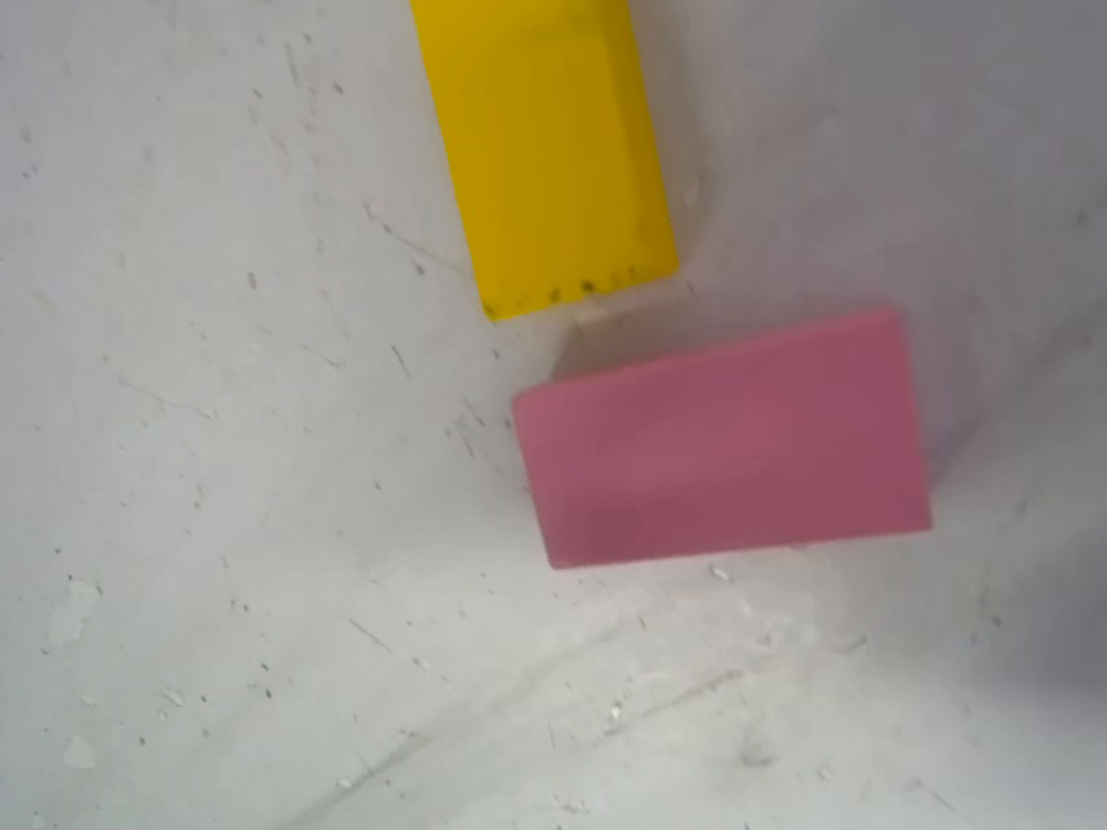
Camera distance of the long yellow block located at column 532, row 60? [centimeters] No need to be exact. about 11 centimeters
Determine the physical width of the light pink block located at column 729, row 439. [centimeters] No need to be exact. about 3 centimeters
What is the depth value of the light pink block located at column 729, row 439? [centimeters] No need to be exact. about 11 centimeters
